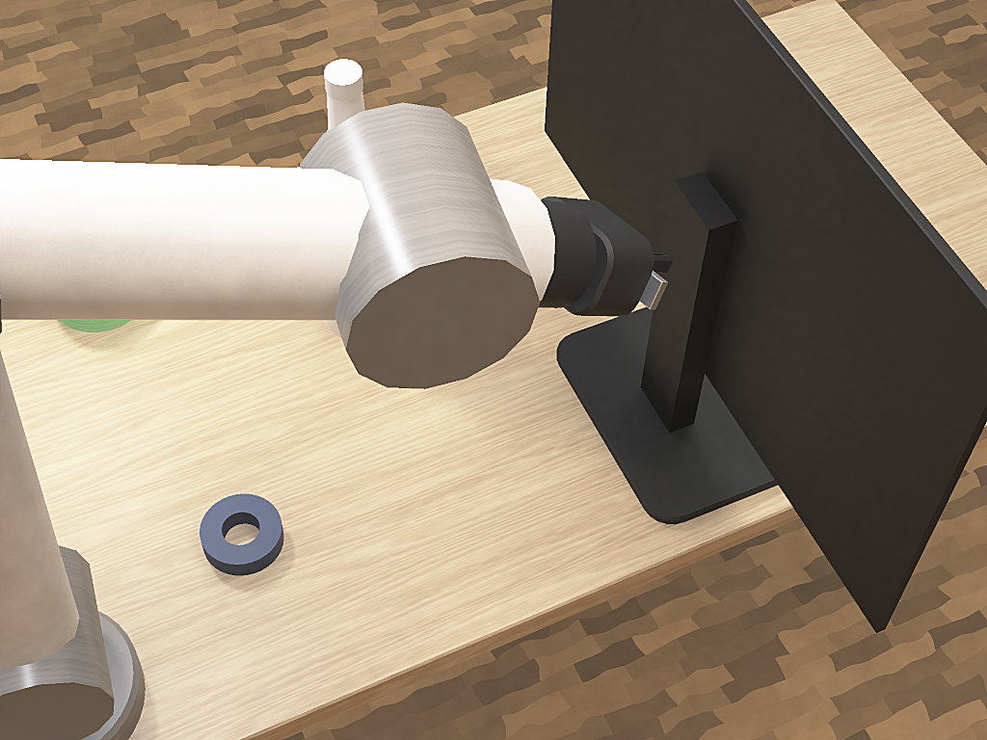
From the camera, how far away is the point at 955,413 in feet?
3.108

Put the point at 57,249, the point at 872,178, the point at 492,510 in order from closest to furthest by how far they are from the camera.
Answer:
the point at 57,249 → the point at 872,178 → the point at 492,510

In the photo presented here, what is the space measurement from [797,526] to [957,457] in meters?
1.186

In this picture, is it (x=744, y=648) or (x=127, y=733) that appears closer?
(x=127, y=733)

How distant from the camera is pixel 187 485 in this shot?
1320 mm

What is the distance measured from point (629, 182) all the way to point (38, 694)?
0.637 metres

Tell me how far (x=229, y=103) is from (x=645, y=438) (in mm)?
1493

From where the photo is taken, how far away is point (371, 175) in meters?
0.810

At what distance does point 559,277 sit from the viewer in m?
0.885

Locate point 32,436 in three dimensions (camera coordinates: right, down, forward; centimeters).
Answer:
(-41.0, 6.0, 134.7)

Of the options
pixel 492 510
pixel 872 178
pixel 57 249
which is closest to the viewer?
pixel 57 249

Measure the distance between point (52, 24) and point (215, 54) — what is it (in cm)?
30.9

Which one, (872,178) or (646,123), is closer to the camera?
(872,178)

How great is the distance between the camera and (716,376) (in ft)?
4.189

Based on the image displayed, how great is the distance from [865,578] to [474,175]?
0.502m

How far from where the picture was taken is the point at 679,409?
1323mm

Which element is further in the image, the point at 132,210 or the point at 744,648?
the point at 744,648

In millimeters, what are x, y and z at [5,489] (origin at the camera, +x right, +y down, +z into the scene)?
(-292, 72, 908)

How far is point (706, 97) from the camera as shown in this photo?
1.123 metres

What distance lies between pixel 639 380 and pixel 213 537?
1.334 feet

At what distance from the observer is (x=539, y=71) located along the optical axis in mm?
2674

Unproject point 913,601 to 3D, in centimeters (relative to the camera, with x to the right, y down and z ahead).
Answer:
(57.1, 31.5, 206.2)

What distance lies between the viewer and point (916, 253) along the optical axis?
36.58 inches
